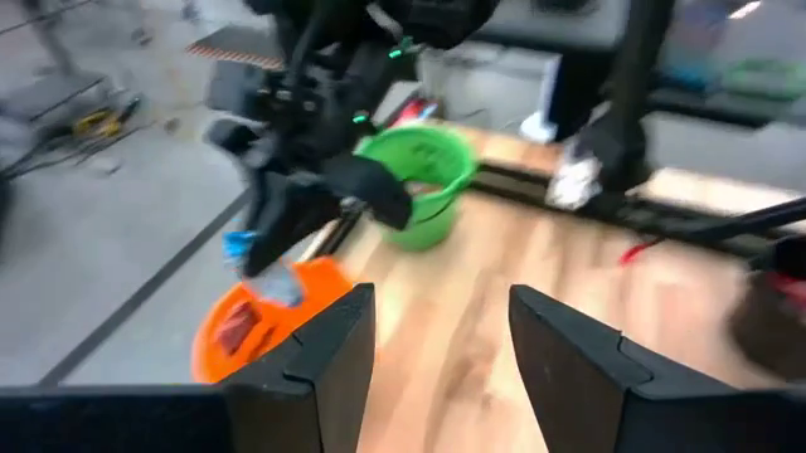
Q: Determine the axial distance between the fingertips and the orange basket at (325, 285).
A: 308 mm
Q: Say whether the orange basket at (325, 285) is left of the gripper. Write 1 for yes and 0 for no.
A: 1
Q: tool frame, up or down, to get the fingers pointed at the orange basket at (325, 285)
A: down
